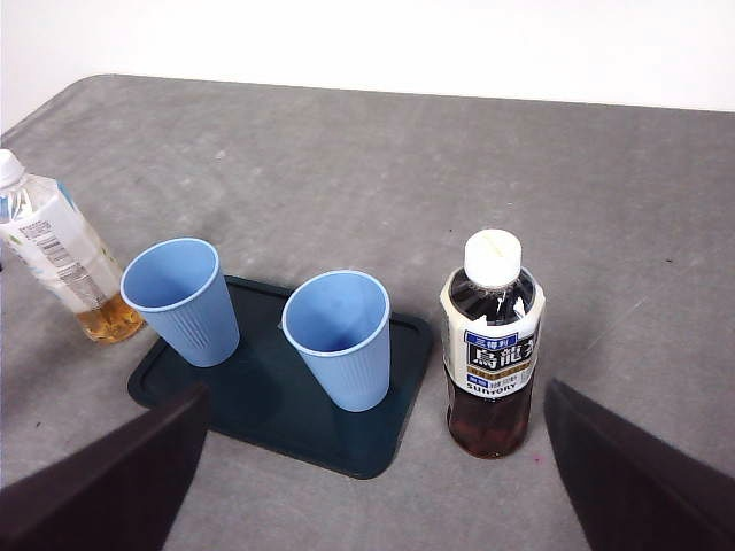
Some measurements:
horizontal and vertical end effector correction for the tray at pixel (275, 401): 9.1 centimetres to the left, 20.2 centimetres down
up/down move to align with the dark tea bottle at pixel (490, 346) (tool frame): 7.5 centimetres down
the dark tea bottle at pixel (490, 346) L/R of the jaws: right
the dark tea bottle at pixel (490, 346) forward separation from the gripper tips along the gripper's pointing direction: 15.9 centimetres
